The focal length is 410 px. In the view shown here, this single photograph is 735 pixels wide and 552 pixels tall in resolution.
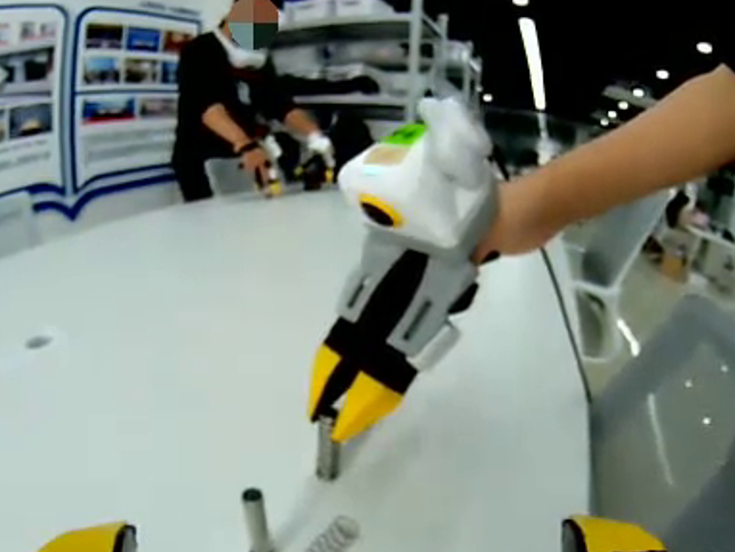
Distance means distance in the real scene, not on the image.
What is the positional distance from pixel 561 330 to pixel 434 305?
393mm

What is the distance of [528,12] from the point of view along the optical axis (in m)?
3.726

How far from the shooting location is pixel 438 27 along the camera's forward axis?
229.3cm

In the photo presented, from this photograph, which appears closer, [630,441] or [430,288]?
[430,288]

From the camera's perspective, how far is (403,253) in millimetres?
257

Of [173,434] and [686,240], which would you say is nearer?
[173,434]

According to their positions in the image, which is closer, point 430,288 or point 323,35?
point 430,288

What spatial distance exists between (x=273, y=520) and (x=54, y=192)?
88.49 inches

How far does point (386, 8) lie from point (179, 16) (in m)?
1.338

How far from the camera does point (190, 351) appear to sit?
0.401 metres

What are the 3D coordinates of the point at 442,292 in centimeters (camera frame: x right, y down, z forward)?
(4.3, 0.9, 23.0)

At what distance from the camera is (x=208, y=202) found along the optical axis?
51.30 inches

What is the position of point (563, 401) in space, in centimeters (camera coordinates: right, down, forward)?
(20.4, 12.2, 37.0)

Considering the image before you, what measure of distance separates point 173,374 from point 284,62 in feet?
10.609

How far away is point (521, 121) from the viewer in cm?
483.5

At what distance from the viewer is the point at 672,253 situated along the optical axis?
11.933ft

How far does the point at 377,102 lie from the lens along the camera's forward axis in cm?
228.5

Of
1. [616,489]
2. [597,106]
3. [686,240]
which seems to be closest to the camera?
[616,489]

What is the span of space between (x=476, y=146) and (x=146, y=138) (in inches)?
100.06

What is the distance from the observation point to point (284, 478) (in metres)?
0.254

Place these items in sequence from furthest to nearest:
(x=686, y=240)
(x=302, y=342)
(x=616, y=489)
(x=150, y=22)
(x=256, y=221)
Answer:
(x=686, y=240), (x=150, y=22), (x=256, y=221), (x=302, y=342), (x=616, y=489)

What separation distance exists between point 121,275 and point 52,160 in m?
1.706

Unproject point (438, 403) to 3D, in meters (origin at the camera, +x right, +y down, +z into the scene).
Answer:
(0.066, 0.116, 0.357)
